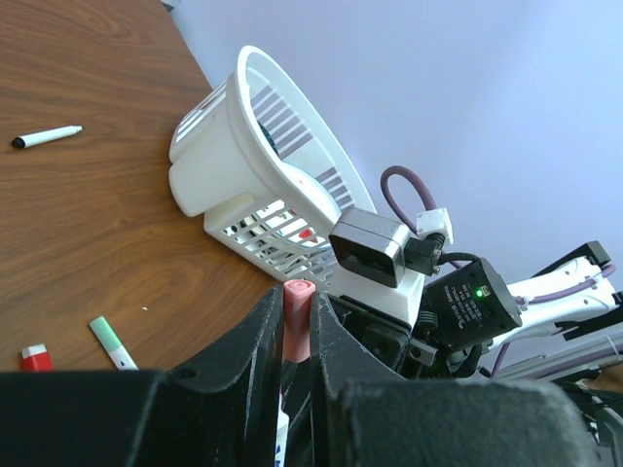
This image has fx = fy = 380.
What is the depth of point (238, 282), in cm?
52.8
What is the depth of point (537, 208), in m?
0.698
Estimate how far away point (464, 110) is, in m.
0.700
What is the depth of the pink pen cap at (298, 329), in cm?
13.7
